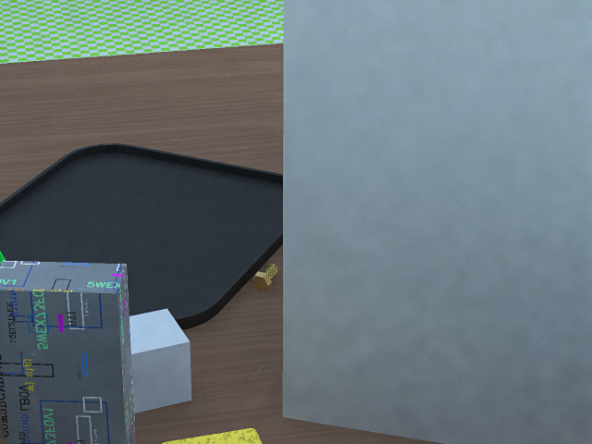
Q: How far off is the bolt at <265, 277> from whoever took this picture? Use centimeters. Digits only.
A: 134
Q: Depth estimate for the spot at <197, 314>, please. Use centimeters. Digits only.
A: 129
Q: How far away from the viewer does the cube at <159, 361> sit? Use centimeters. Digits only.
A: 116
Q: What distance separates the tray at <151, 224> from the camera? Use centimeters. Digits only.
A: 145
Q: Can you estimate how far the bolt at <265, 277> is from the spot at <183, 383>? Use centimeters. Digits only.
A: 18
